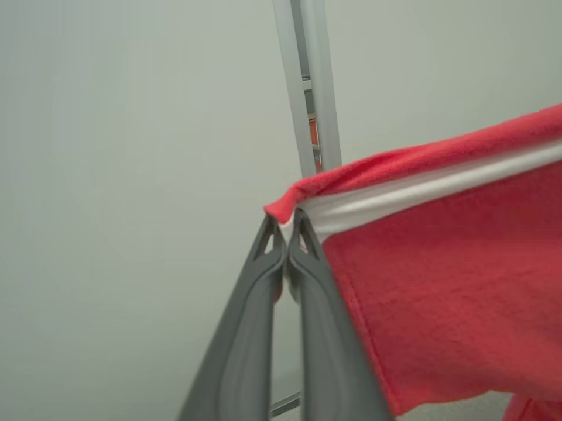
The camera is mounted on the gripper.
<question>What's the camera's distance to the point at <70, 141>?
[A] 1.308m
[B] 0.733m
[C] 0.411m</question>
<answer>C</answer>
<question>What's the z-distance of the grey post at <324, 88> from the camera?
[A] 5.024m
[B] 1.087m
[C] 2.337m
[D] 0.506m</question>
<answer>D</answer>
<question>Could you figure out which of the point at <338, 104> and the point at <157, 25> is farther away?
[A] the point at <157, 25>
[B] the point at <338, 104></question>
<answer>B</answer>
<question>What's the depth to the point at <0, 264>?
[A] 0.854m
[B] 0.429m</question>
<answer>B</answer>
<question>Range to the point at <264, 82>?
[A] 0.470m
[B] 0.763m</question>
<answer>A</answer>
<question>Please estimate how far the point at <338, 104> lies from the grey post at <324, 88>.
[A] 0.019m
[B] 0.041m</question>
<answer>B</answer>
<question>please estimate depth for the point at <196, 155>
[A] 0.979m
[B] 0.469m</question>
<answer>B</answer>
